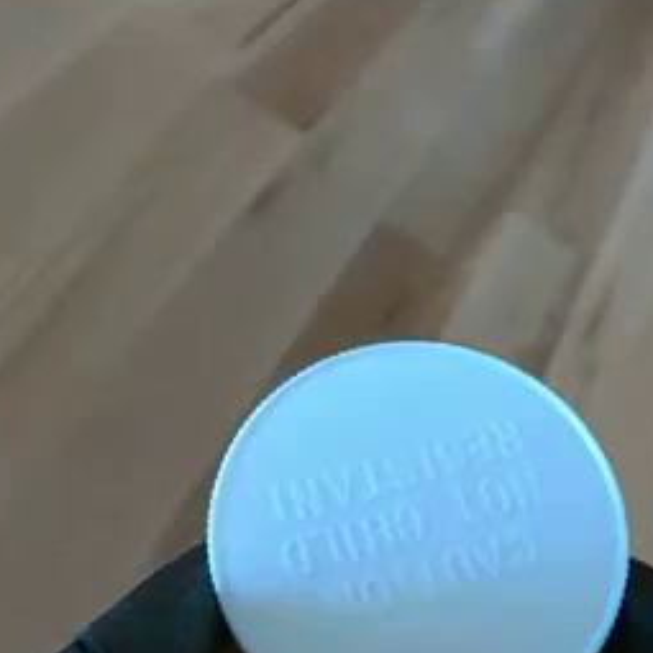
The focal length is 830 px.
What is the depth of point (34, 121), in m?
0.299
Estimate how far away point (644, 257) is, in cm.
37.3
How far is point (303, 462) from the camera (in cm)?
9.1
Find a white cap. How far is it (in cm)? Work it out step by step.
Position in the image: (421, 526)
Edges: (208, 544), (628, 544)
Size in pixels = 628 − 208 = 420 px
True size ≈ 4.4 cm
Depth = focal length × true size ÷ size in pixels = 830 × 4.4 ÷ 420 = 8.7 cm
